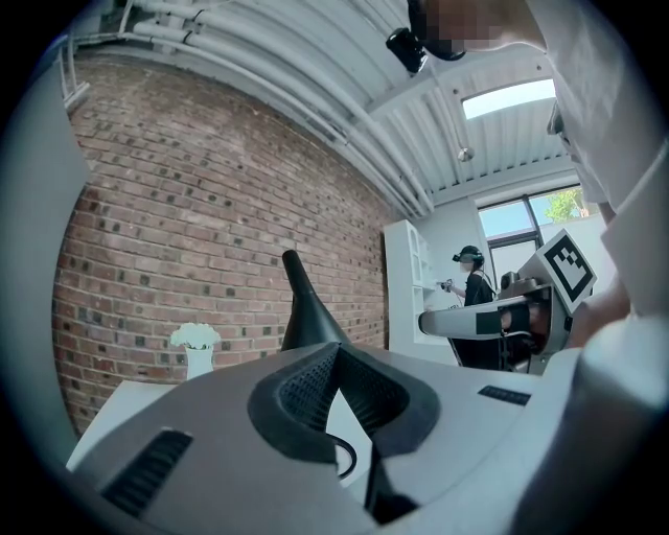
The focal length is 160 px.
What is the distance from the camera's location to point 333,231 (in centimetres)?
113.9

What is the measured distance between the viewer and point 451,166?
1764mm

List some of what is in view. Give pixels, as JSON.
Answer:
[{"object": "lamp", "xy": [306, 313]}, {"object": "person", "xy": [473, 287]}]

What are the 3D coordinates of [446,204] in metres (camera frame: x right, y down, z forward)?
(1.872, -1.050, 2.229)

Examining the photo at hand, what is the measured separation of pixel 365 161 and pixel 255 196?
122.8 cm

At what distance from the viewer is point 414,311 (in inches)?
49.58

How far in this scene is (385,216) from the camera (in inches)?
72.76

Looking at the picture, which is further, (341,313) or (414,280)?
(414,280)

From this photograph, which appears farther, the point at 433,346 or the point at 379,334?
the point at 379,334

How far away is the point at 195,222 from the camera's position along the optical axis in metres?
0.53

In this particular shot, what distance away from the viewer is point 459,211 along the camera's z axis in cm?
207.8

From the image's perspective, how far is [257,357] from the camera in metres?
0.64

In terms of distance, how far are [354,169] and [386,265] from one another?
1.09m

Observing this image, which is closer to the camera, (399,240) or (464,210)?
(399,240)

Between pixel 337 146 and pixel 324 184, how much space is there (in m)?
0.57

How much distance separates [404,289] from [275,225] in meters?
1.17

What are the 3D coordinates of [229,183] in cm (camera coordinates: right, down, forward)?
(-52.6, -41.3, 64.2)

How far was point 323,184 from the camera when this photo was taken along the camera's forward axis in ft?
3.71
